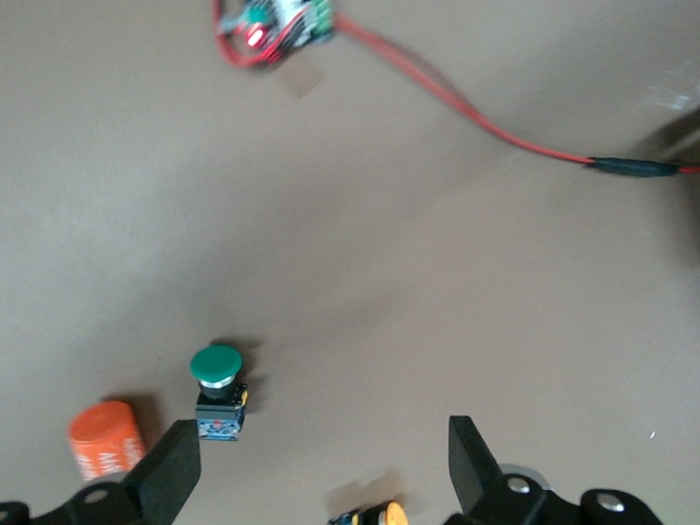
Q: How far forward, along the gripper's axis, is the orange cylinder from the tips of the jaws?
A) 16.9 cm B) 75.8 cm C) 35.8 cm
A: A
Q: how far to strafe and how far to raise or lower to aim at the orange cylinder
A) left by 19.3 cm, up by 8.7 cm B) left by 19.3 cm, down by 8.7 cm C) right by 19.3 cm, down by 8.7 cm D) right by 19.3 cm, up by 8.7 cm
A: B
